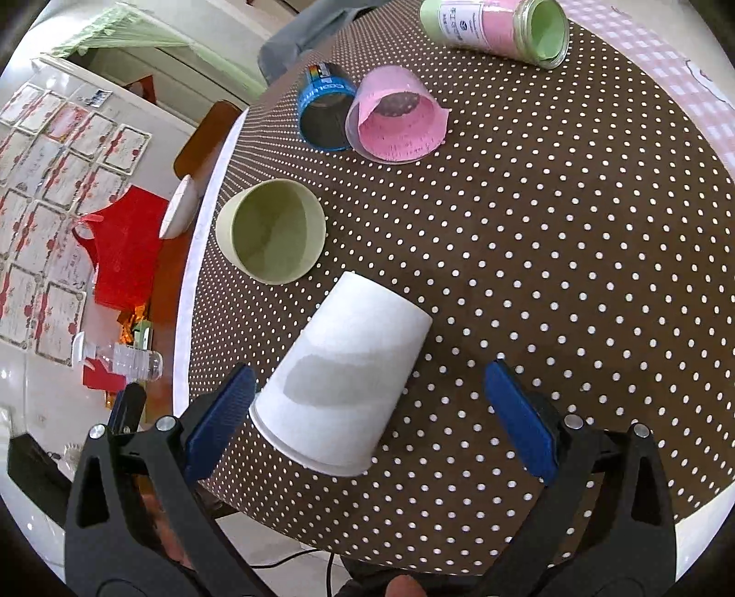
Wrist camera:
i need the depth for the table at column 573, row 275
Measure in centimeters. Tell me briefly.
=> Looks like 11.4 cm.
Please give distance of point column 452, row 129 from point column 246, row 458. Measure in centimeters. Tell me briefly.
=> Close to 33.7 cm.
The white cup at column 342, row 374 is it farther from camera than point column 335, row 218?
=> No
does point column 479, row 370 sit closer to the lens than point column 259, row 295 does
=> Yes
Depth estimate for point column 546, row 171, please. Measure in centimeters. Tell me briefly.
=> Its depth is about 13.4 cm.
